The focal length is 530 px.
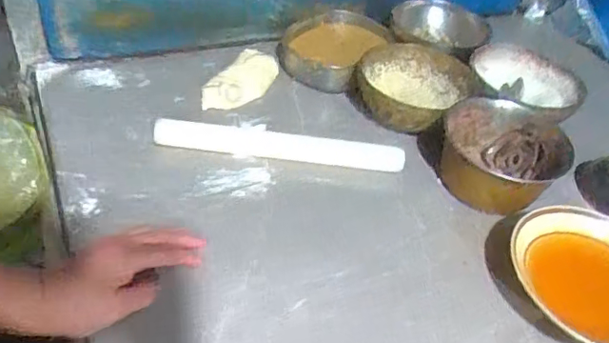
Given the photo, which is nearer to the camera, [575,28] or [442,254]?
[442,254]

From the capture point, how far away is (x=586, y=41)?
919 millimetres

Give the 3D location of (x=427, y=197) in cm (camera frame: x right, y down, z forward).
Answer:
(14.3, 3.0, 61.9)

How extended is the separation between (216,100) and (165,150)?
110 mm

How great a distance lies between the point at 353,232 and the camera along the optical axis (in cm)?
56.2

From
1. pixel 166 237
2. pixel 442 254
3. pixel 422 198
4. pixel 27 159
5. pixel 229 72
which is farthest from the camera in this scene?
pixel 27 159

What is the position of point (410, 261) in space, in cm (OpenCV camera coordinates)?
(10.7, 9.1, 53.9)

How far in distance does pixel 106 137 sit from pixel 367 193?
1.013 ft

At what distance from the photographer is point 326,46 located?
2.682ft

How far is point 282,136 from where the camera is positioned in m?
0.631

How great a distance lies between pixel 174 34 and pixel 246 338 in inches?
18.83

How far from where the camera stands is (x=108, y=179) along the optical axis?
0.572 m

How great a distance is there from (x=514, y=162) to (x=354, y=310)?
30.2 centimetres

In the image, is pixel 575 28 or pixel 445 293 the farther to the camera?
pixel 575 28

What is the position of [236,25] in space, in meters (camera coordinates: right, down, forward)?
(-0.103, -0.222, 0.809)

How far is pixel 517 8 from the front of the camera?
3.235 ft

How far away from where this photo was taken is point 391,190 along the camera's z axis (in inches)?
24.53

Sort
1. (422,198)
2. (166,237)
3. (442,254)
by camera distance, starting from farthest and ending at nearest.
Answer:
1. (422,198)
2. (442,254)
3. (166,237)

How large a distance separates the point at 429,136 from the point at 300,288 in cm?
26.7

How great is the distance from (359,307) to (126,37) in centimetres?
49.2

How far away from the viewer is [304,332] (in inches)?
18.34

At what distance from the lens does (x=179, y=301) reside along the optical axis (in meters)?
0.465

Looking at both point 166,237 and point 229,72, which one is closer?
point 166,237
